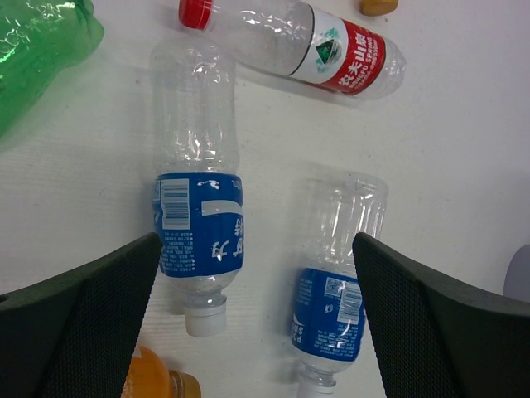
Q1. If a robot wrongly reported which side of the green bottle at pixel (46, 35) the orange bottle at pixel (150, 381) is on, what did it report, right or left?
A1. left

Q2. Using pixel coordinates with the origin at the top-left corner, does the orange bottle at pixel (150, 381) have a larger x value than the green bottle at pixel (46, 35)?
A2. yes

